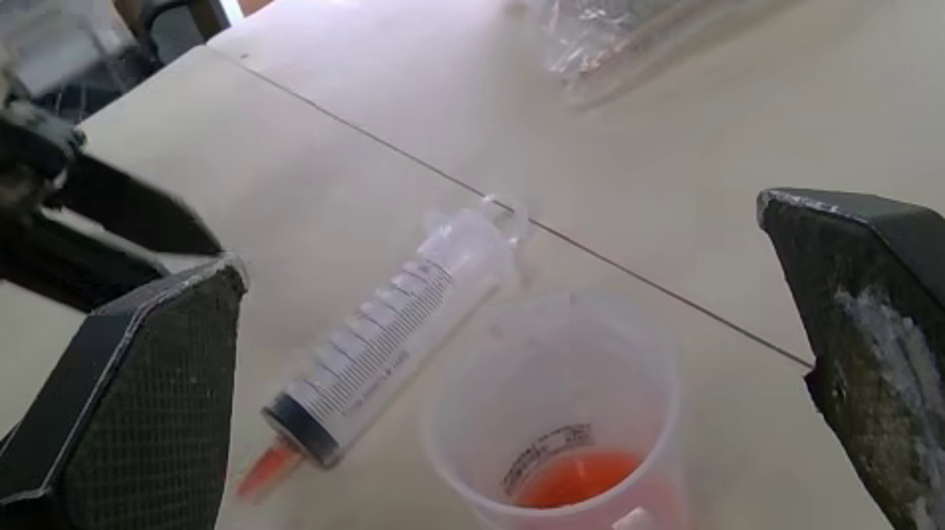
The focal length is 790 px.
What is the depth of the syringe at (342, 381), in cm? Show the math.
Physical span ~ 19.7 cm
Edge pixels: (237, 490), (512, 209)
Apparent span = sqrt((512 - 237)**2 + (490 - 209)**2) = 393 px
Depth = focal length * physical span / apparent span = 790 * 19.7 / 393 = 39.6 cm
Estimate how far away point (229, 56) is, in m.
0.70
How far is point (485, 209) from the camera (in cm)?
43.4
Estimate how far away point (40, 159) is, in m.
0.28
